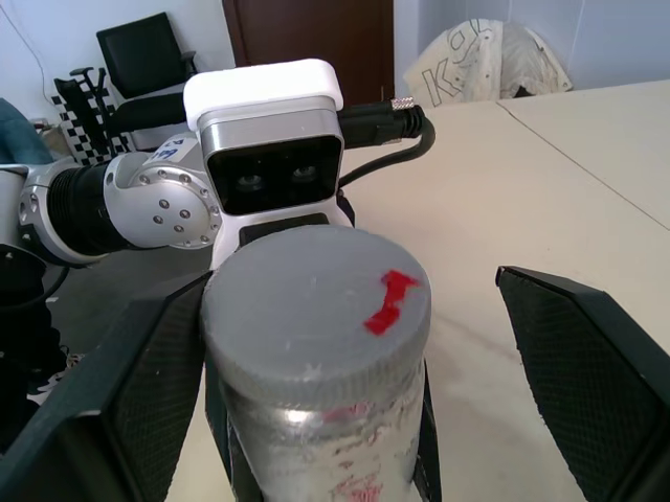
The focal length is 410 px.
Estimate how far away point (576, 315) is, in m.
0.072
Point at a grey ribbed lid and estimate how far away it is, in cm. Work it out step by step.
Position in the image: (289, 302)
Edge pixels: (202, 317), (429, 317)
Size in pixels = 429 − 202 = 227 px
True size ≈ 4.2 cm
Distance from the camera = focal length × true size / size in pixels = 410 × 4.2 / 227 = 7.6 cm
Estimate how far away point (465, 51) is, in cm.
126.6
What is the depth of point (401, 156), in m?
0.190
